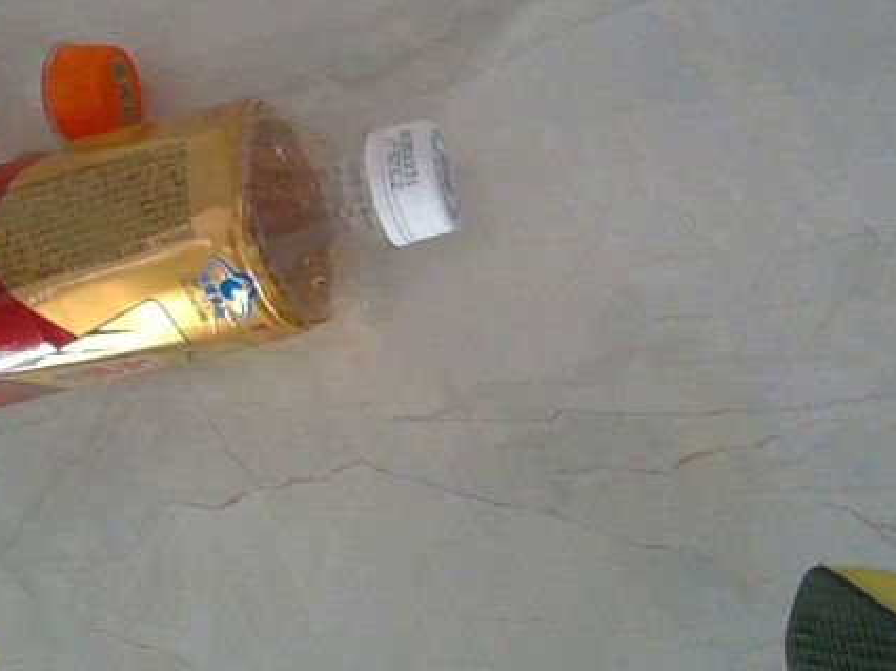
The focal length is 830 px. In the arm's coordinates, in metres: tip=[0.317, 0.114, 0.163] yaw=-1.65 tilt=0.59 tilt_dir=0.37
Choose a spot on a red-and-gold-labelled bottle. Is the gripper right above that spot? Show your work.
Red-and-gold-labelled bottle: at (64, 280)
Where the gripper would land: (525, 458)
Gap right in the image: about -0.108 m
Gap up in the image: about 0.050 m
Image right, in the arm's axes = (cos(yaw), sin(yaw)) = (cos(-1.65), sin(-1.65)) = (-0.079, -0.997)
Image up, in the arm's axes = (-sin(yaw), cos(yaw)) = (0.997, -0.079)
Move = gap right * image right + gap up * image up = -0.108 * (-0.079, -0.997) + 0.050 * (0.997, -0.079) = (0.058, 0.104) m
Target = tip + move = (0.317, 0.114) + (0.058, 0.104) = (0.375, 0.218) m
Length of the move = sqrt(0.058^2 + 0.104^2) = 0.119 m
Lined up (within 0.02 m)? 0.119 >= 0.02, so no
